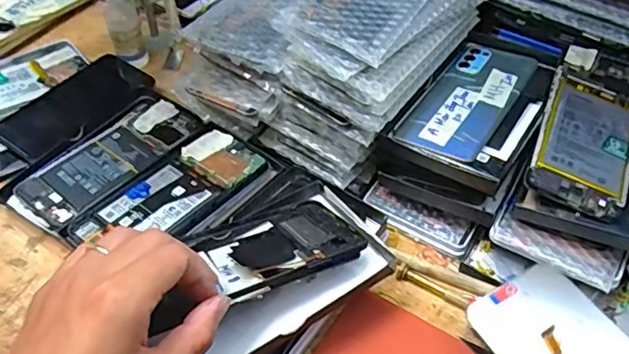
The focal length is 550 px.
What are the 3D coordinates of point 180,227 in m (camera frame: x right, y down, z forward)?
(-0.106, 0.041, 0.440)

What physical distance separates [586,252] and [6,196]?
1.605 ft

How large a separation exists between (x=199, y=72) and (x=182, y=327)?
0.27 meters

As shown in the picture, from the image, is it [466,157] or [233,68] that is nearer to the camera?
[466,157]

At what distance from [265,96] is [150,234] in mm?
197

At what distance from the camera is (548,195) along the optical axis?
15.95 inches

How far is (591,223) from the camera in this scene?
1.307 ft

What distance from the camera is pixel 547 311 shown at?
0.36 m

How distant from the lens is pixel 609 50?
0.48 metres

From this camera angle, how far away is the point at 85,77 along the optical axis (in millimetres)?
614

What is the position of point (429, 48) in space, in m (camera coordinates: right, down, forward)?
(0.093, -0.103, 0.449)

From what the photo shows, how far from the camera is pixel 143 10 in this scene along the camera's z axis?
24.88 inches

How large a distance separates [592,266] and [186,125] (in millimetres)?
375

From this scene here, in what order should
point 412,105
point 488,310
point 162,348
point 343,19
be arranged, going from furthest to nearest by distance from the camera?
point 412,105, point 343,19, point 488,310, point 162,348

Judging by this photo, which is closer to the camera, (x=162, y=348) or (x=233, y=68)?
(x=162, y=348)

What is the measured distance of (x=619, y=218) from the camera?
39.7 centimetres

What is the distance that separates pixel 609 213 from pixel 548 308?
9.2 centimetres

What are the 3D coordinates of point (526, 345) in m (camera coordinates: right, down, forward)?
(0.138, 0.110, 0.353)

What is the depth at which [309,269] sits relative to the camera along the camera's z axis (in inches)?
14.63

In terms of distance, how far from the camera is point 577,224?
399mm

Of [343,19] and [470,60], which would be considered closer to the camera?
[343,19]

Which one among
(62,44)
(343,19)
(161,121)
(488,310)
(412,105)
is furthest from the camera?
(62,44)

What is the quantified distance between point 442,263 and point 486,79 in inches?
6.60
